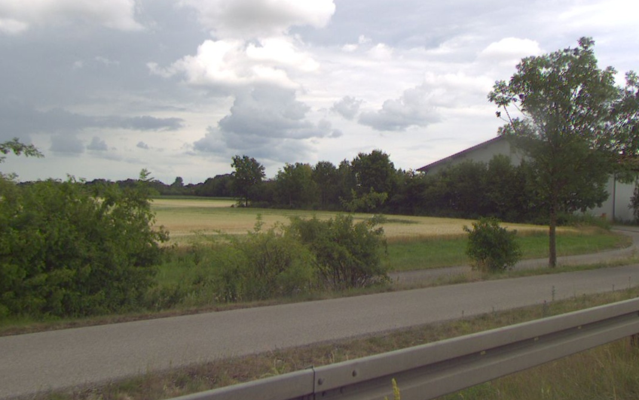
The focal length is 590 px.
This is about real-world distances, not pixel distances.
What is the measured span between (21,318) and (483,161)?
58612 mm

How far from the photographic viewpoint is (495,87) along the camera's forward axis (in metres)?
18.8

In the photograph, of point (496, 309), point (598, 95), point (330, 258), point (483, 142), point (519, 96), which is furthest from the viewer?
point (483, 142)

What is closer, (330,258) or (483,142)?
(330,258)

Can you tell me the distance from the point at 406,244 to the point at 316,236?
18.2 meters

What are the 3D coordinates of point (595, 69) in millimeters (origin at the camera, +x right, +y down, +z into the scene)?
(7593, -3454, 16608)

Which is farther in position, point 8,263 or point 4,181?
point 4,181

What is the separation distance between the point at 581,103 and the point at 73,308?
585 inches

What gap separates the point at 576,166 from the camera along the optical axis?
56.1ft

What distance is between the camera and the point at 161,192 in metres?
10.3

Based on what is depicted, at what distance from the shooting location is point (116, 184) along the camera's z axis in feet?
34.2

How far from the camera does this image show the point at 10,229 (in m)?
8.51

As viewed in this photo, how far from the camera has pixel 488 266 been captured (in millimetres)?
16410

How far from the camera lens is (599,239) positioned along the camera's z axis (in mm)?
38298

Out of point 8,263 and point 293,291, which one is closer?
point 8,263

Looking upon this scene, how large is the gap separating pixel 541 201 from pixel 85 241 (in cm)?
5159

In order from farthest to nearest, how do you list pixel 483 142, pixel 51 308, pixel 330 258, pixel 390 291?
pixel 483 142 → pixel 330 258 → pixel 390 291 → pixel 51 308

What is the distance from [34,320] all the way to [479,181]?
190 ft

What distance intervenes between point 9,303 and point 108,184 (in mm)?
2185

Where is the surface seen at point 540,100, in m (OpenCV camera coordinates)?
(6.38, -2.75, 17.40)

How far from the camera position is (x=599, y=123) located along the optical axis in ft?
66.5

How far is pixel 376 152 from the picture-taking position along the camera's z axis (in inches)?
2866

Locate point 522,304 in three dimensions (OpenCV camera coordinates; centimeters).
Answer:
(341, 169, 1003)
